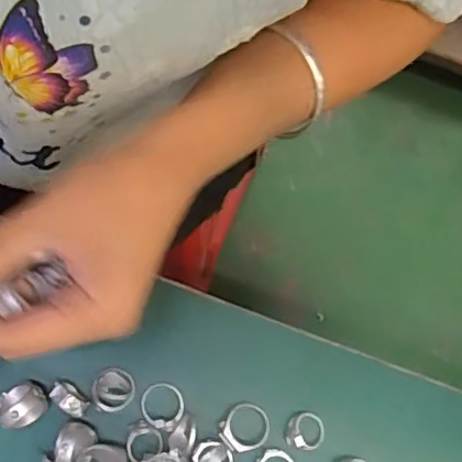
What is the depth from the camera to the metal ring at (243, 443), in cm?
34.5
